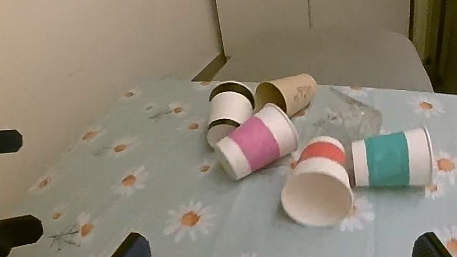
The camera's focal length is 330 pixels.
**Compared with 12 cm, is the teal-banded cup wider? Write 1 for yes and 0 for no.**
0

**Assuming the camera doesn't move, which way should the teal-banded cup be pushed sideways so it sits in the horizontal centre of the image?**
left

